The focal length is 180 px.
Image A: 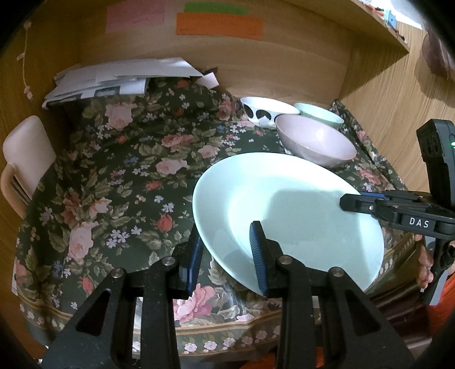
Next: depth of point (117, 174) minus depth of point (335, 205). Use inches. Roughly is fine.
2 inches
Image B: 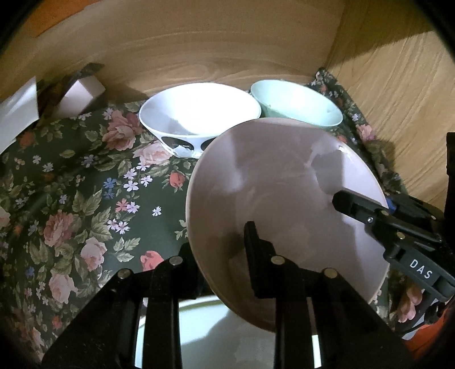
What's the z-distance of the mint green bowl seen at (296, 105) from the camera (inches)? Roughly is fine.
11 inches
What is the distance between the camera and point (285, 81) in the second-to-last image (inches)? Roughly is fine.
16 inches
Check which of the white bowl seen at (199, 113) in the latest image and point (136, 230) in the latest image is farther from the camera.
The white bowl seen at (199, 113) in the latest image
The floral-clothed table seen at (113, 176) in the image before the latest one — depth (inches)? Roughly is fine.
9 inches
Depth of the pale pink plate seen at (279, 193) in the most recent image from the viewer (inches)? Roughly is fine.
6 inches
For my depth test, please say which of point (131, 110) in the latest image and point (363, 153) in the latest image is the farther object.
Point (363, 153) in the latest image
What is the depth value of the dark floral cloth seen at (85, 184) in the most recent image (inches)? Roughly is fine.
6 inches
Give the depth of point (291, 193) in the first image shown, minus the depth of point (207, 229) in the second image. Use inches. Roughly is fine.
3 inches
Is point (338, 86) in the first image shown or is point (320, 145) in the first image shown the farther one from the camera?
Point (338, 86) in the first image shown
